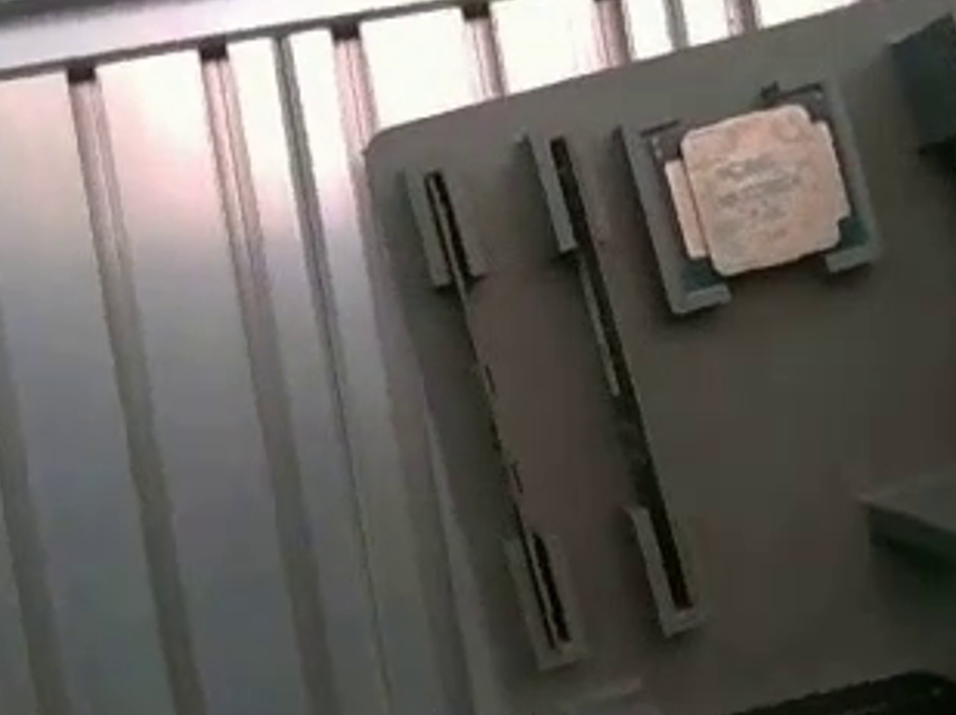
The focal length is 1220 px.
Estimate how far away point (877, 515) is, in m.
0.358
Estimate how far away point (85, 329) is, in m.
0.363
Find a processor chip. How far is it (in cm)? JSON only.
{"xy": [771, 205], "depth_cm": 34.9}
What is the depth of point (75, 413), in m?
0.362
